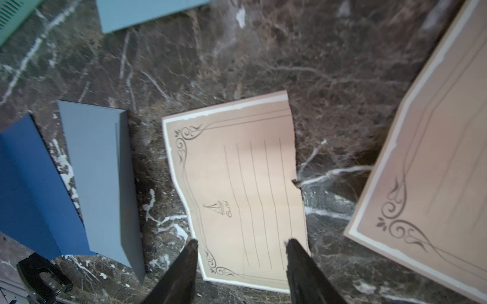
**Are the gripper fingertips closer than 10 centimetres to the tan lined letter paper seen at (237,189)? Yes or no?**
yes

